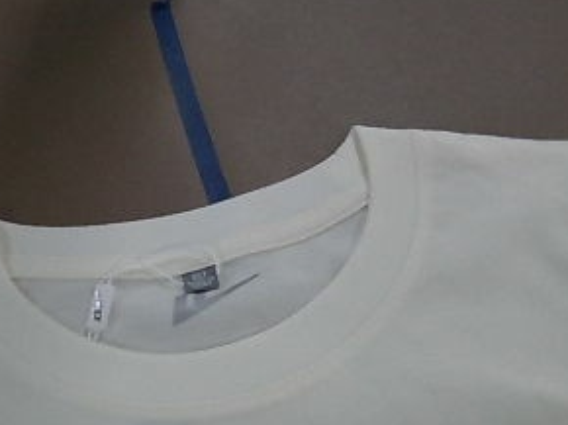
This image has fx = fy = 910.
**Question:** I'd like to know which is nearer the camera: the surface at [353, 30] or the surface at [71, 371]. Answer in JSON.
**Answer:** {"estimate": "surface at [71, 371]"}

**Question:** Is the surface at [384, 63] farther from the camera than the surface at [402, 359]? Answer in JSON.
**Answer:** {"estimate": true}

**Question:** Along the viewing direction, how far away is the surface at [44, 373] in millimetres? Answer in JSON.
**Answer:** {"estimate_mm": 341}

**Question:** What's the z-distance of the surface at [365, 253] from the camera in millimetres? Answer in JSON.
**Answer:** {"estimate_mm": 374}

**Question:** Compute the depth of the surface at [110, 234] in camera coordinates. Give it in millimetres. Answer in JSON.
**Answer:** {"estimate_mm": 373}

**Question:** If I drew a straight line from the surface at [71, 371] to the surface at [384, 63], how long would it be in millimetres? Answer in JSON.
**Answer:** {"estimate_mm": 200}

**Question:** how far the surface at [110, 234] from the surface at [365, 253]
Give it in millimetres. Answer in JSON.
**Answer:** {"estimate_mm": 105}

